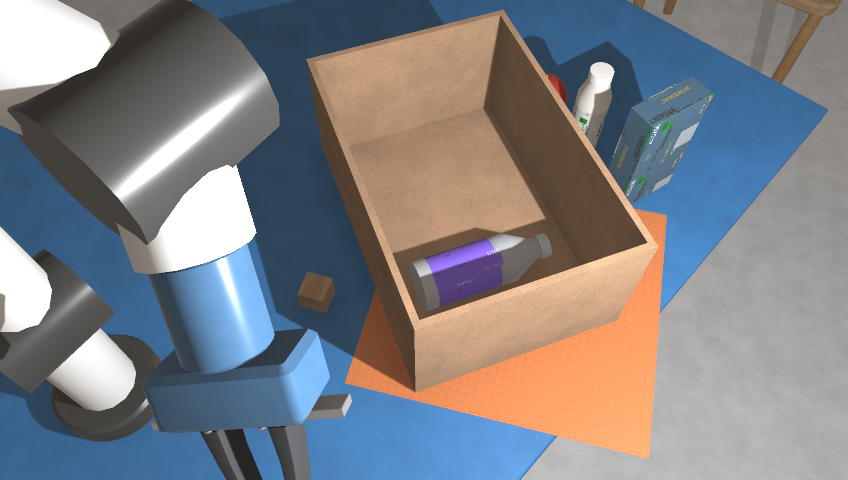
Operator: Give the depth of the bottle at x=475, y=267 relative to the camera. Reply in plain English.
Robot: About 0.788 meters.
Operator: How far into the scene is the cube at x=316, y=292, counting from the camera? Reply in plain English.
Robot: Estimated at 0.802 meters.
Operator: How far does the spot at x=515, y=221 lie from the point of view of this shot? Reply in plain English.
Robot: Somewhere near 0.893 meters.
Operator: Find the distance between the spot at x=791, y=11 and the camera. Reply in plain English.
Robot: Roughly 2.116 meters.
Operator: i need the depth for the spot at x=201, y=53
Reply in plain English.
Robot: Somewhere near 0.322 meters.
